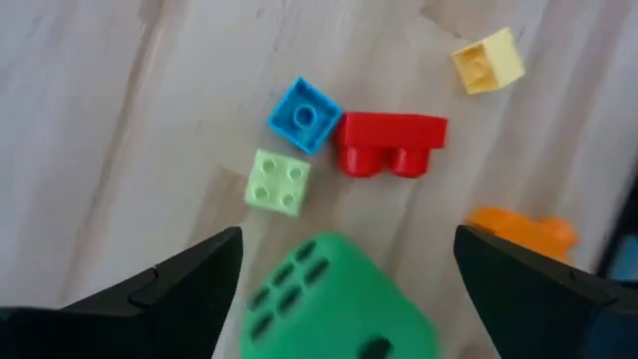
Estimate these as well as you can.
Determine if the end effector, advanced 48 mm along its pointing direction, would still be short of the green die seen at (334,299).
nope
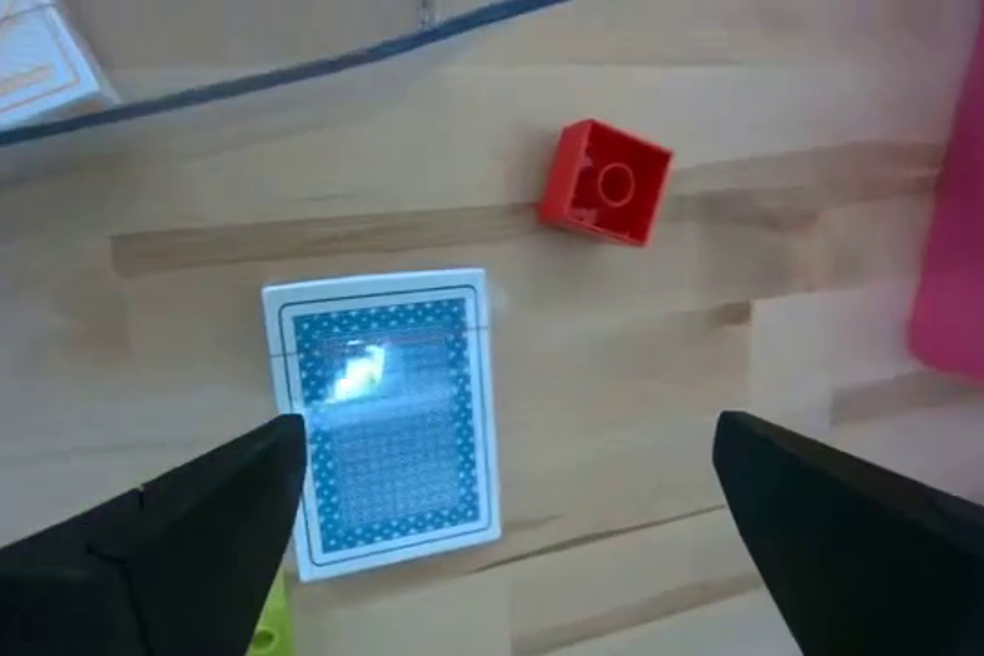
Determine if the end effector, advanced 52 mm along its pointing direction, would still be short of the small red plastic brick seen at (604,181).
yep
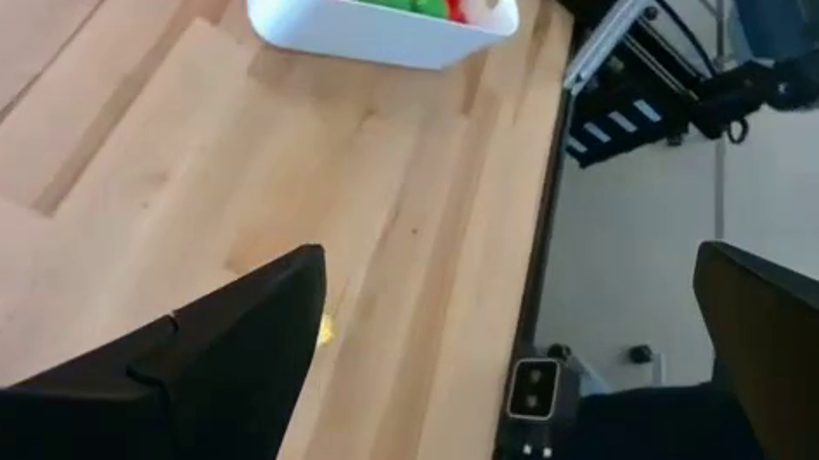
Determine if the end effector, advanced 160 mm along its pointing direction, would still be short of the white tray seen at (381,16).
yep
